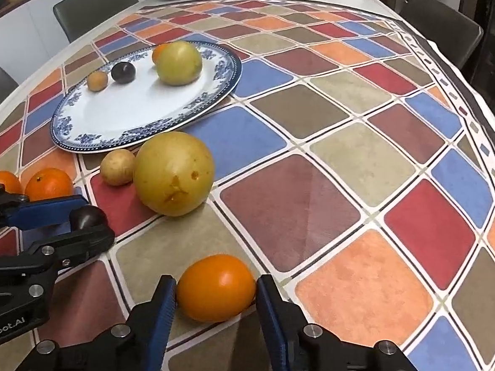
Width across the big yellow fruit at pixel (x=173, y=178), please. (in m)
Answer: 0.044 meters
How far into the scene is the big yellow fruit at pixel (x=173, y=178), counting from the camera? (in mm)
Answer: 128 millimeters
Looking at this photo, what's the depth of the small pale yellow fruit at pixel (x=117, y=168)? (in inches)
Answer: 6.5 inches
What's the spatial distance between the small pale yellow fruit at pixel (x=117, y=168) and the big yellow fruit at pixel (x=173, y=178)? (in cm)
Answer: 6.0 centimeters
